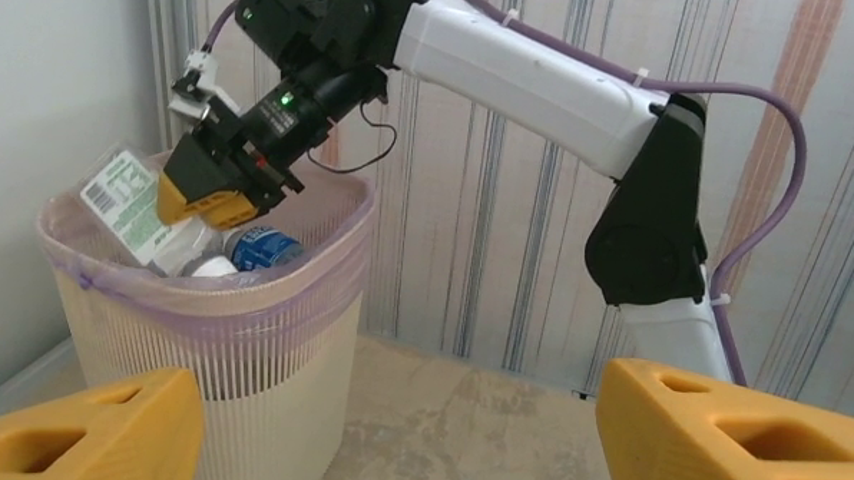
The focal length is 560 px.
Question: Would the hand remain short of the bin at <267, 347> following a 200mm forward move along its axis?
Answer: Yes

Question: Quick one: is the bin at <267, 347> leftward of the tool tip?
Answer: Yes

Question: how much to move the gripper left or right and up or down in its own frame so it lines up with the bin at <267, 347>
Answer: Left 94mm; down 220mm

